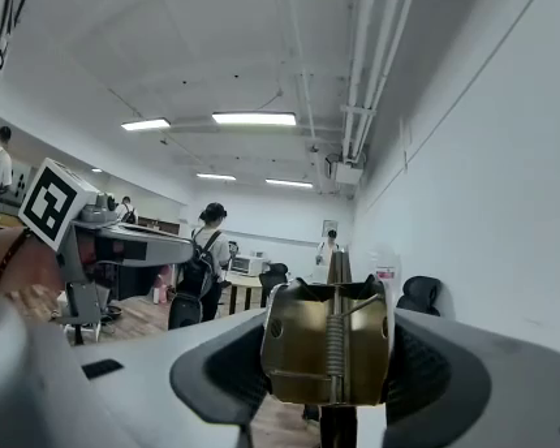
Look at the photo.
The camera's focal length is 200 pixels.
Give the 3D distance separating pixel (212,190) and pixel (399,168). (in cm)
Around 606.5 cm, point to point.

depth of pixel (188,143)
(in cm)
Depth: 514.9 cm.

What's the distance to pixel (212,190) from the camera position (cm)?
The camera is 670.1 cm from pixel (212,190).

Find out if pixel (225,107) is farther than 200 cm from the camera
yes

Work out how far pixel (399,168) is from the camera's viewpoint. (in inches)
Depth: 70.6 in.

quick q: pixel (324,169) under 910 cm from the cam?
yes

